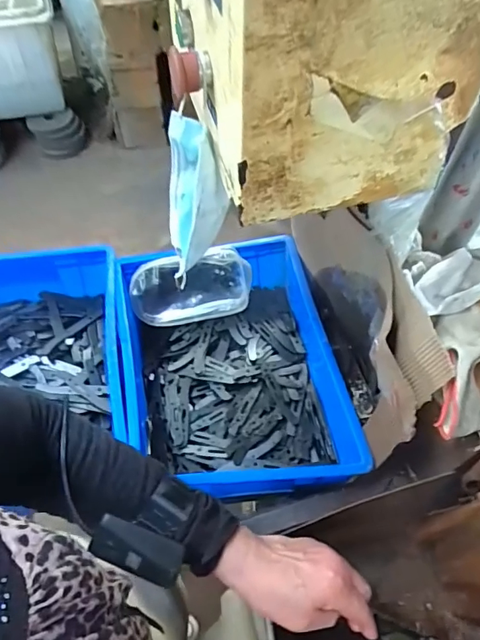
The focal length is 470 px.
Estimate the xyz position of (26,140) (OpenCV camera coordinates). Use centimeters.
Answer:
(-90.6, -74.6, 209.8)

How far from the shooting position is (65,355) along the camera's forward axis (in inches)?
30.71

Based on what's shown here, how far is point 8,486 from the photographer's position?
0.35 m

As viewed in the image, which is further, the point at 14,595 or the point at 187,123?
the point at 187,123

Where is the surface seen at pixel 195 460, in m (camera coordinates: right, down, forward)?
(-0.065, 0.206, 0.666)

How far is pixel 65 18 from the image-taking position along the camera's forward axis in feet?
7.28

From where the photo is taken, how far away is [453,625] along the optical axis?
1.852ft

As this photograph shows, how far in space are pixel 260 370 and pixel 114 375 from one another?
0.781 ft

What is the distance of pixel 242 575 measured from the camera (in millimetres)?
376

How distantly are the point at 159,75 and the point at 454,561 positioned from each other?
1.83 metres

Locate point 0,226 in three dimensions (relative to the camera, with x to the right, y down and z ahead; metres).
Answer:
(-0.916, -0.348, 1.850)

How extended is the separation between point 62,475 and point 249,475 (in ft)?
0.88

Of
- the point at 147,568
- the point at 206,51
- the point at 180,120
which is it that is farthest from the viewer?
the point at 180,120

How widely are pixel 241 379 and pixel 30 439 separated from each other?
0.42 meters

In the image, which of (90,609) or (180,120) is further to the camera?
(180,120)

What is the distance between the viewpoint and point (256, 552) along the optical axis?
0.39 meters

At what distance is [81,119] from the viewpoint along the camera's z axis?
205.6cm

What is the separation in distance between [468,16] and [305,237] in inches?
21.71

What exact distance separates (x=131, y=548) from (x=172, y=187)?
40.4 centimetres

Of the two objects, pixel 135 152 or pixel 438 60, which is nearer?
pixel 438 60

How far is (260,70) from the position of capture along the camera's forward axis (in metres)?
0.33

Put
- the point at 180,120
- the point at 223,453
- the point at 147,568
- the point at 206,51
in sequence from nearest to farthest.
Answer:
the point at 147,568, the point at 206,51, the point at 180,120, the point at 223,453

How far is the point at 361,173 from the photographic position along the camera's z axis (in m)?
0.43
